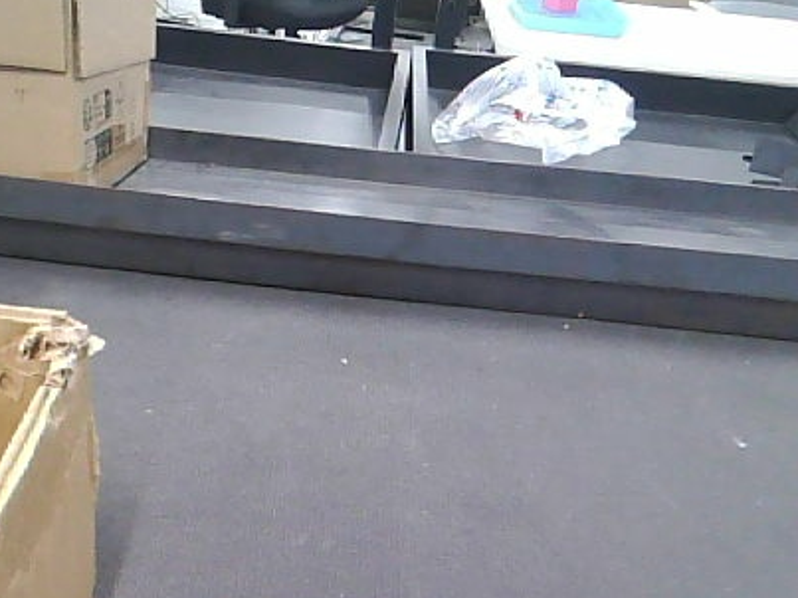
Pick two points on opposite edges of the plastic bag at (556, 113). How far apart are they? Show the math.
Real size ≈ 28.7 cm
Opposite edges: (458, 95), (633, 128)
Size in the image = √((633 - 458)² + (128 - 95)²) = 178 px
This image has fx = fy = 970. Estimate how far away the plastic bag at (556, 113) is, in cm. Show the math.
Depth = focal length · real size / size in the image = 970 · 28.7 / 178 = 156.4 cm
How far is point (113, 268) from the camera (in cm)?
88.3
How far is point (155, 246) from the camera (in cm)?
86.6
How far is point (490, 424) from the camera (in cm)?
72.9
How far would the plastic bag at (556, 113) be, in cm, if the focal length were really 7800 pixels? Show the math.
Depth = focal length · real size / size in the image = 7800 · 28.7 / 178 = 1257.6 cm
